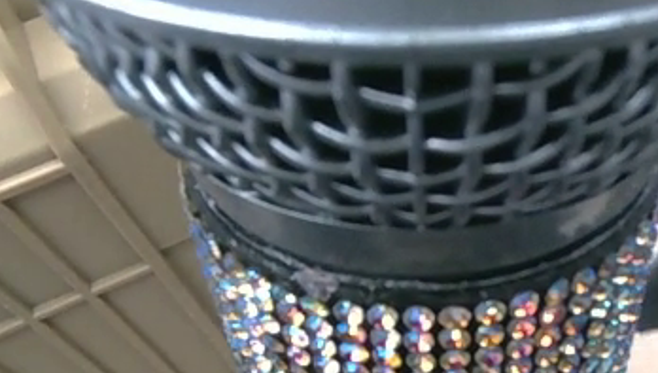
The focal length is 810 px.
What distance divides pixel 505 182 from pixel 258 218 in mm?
19

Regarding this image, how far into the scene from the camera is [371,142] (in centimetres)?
5.1

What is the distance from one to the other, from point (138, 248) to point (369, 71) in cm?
19.2

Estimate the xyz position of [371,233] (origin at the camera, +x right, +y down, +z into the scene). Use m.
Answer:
(0.003, 0.003, 0.058)

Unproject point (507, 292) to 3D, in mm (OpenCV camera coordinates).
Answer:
(13, 8, 59)

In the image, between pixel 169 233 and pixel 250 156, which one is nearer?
pixel 250 156

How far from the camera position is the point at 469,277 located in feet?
0.194

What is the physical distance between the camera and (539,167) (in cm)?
5.2

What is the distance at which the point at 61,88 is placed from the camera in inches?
7.71

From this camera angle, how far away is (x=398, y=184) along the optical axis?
53 millimetres

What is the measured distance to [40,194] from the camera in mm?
205

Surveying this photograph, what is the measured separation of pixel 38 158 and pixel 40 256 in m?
0.033

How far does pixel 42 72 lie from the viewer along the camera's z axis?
7.71 inches

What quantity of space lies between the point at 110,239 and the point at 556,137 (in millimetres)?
189

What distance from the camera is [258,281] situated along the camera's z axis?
64 mm

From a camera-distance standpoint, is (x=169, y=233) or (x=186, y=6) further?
(x=169, y=233)

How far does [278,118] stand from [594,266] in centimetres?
2.7

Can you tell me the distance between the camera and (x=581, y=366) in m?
0.066

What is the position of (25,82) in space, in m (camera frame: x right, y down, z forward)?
(-0.062, -0.021, 0.191)

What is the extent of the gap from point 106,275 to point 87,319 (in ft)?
0.065

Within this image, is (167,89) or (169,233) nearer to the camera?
(167,89)
